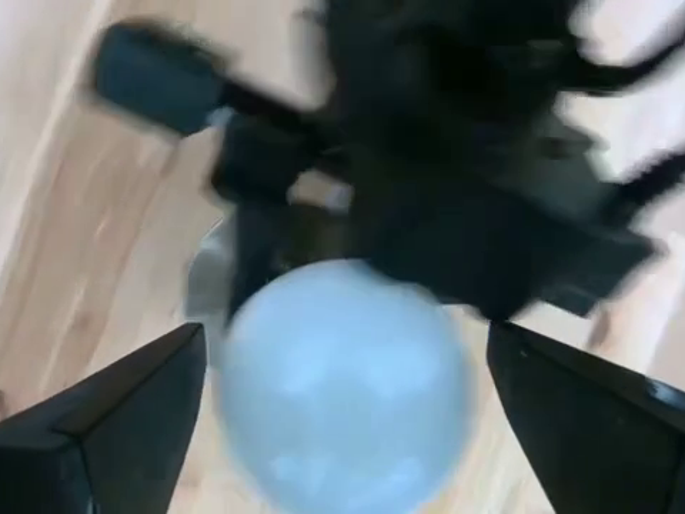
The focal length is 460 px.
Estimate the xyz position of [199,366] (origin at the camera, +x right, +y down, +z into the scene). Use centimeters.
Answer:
(-3.1, 2.4, 9.8)

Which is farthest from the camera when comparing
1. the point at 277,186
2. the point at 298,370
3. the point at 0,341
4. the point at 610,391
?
the point at 0,341

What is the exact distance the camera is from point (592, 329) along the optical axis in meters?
0.271

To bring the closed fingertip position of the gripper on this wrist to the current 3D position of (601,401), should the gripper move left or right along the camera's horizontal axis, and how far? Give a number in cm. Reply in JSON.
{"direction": "right", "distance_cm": 3.8}

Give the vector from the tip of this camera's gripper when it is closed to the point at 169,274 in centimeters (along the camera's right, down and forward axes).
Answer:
(-8.4, -1.1, 10.3)

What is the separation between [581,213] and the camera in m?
0.092

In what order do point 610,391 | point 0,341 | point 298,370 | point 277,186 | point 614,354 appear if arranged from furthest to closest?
point 614,354
point 0,341
point 277,186
point 298,370
point 610,391

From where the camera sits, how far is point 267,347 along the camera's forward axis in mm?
98

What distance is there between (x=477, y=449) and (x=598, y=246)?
0.654 ft

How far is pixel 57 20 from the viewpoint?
0.200 m

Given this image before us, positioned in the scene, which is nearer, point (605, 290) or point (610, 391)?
point (610, 391)

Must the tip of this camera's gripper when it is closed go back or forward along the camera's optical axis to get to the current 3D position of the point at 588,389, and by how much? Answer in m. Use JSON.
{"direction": "back", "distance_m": 0.033}

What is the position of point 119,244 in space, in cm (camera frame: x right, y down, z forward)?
(-10.4, -0.6, 20.7)

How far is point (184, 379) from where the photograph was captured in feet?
0.290

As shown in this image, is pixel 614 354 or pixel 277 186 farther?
pixel 614 354

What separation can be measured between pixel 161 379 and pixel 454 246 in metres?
0.061

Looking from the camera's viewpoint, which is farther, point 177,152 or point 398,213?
point 177,152

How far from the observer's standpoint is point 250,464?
0.098m

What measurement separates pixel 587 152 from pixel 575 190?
0.044ft

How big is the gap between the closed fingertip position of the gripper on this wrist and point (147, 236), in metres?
0.143

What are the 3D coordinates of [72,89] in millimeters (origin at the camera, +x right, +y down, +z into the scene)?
(-126, -78, 205)

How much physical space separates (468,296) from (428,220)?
2.1cm

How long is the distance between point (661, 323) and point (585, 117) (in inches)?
5.01

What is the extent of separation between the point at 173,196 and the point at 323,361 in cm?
15.1

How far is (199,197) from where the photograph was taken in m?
0.218

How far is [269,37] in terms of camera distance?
0.224m

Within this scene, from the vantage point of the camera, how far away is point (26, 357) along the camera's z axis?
0.649 feet
